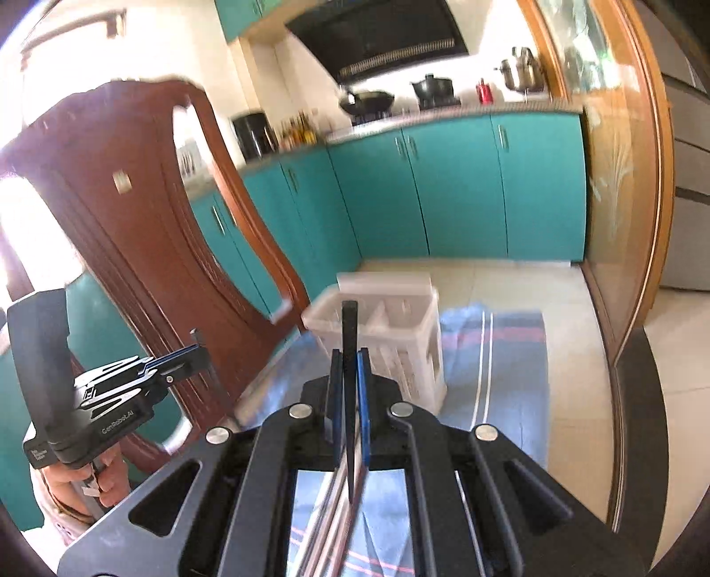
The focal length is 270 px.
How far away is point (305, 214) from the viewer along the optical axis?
117.2cm

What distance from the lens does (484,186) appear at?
103.5 centimetres

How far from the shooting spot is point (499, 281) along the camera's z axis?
111.8 centimetres

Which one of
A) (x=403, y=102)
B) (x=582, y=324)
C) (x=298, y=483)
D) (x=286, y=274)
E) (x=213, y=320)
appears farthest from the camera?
(x=403, y=102)

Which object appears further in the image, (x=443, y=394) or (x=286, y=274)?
(x=286, y=274)

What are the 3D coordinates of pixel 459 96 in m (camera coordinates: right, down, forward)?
(0.600, -1.068, 1.162)

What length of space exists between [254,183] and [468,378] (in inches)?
37.28

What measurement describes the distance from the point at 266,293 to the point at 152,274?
742 millimetres

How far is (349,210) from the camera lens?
1.437 meters

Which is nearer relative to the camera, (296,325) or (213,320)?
(213,320)

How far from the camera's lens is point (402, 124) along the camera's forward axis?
1030 mm

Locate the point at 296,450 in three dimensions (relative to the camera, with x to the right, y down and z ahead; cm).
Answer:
(-1.6, 4.7, 6.7)

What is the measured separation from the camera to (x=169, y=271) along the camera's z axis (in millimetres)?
291

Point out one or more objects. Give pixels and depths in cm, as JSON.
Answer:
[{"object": "blue striped cloth", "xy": [502, 355], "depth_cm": 32.8}, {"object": "white slotted utensil basket", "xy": [400, 337], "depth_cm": 24.4}, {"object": "tiled floor", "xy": [510, 284], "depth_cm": 107.6}]

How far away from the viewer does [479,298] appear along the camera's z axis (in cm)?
107.4

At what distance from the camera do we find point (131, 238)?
0.811ft

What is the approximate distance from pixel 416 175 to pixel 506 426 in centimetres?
114.6

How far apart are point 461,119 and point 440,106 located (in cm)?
26.0
